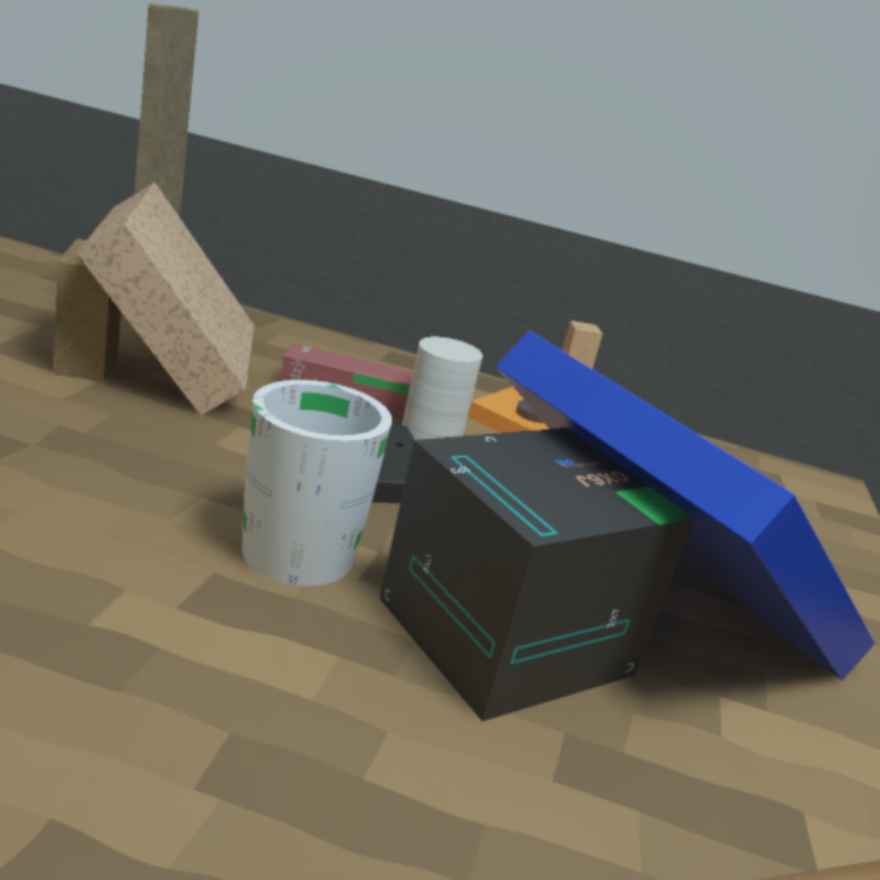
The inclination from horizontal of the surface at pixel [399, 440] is 0°.
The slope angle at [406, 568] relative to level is 90°.
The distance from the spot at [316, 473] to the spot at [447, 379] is 19 cm.
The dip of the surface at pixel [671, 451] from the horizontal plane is 51°.
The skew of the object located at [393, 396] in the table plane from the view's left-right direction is 6°.
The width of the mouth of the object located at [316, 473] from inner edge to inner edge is 5 cm.
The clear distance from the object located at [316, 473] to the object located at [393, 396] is 16 cm.
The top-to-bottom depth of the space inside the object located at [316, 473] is 7 cm.
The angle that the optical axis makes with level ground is 24°.
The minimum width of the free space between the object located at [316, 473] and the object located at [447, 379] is 13 cm.
